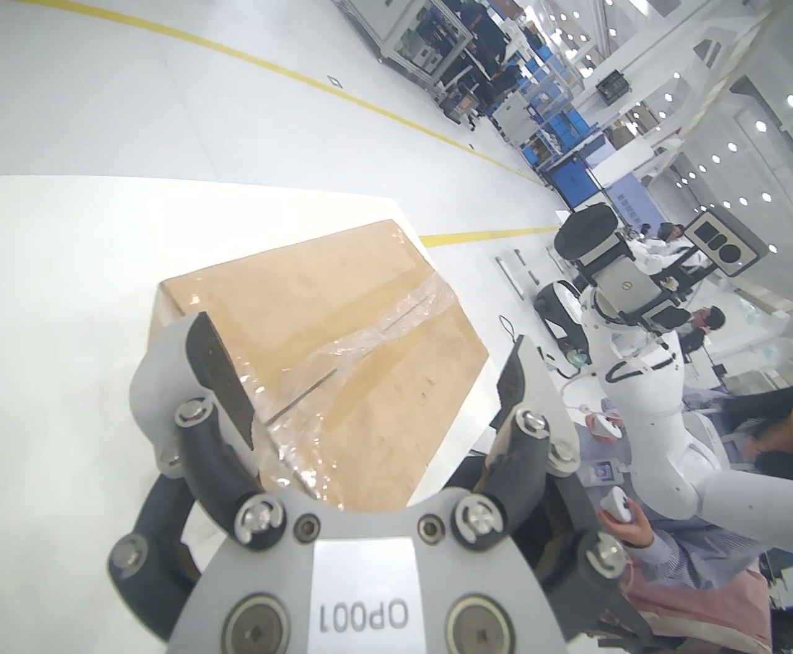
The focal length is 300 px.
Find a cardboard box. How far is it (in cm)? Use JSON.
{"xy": [364, 401], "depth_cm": 24.6}
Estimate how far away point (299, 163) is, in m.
1.670
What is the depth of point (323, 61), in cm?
252.2
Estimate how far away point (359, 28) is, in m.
3.616
